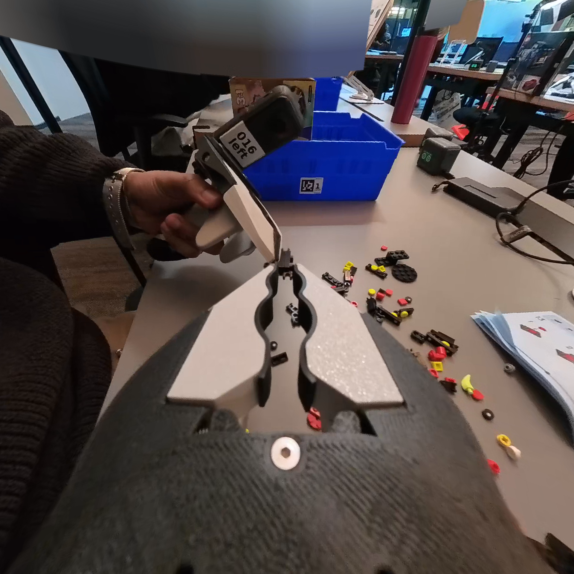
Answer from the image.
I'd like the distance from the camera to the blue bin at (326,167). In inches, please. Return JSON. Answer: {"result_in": 15.8}
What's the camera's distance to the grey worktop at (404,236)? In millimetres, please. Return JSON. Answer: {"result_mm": 383}
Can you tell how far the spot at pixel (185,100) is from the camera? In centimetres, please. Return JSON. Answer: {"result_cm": 86.3}
